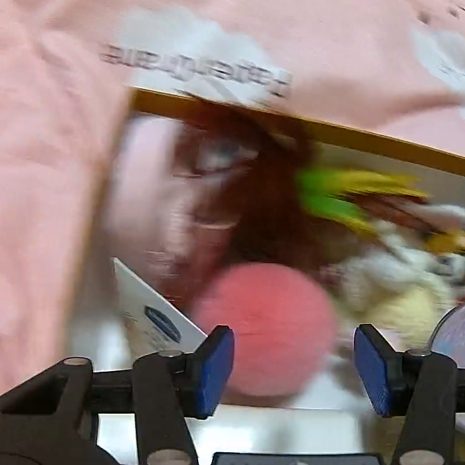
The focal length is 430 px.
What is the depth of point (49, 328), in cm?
23.3
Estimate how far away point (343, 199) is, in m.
0.271
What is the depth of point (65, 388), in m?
0.078
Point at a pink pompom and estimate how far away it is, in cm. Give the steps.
Position in the image: (280, 315)
Endpoints: (237, 265), (303, 387)
Apparent size = √((303 − 237)² + (387 − 265)²) = 139 px
True size ≈ 8.1 cm
Depth = focal length × true size ÷ apparent size = 430 × 8.1 ÷ 139 = 25.1 cm
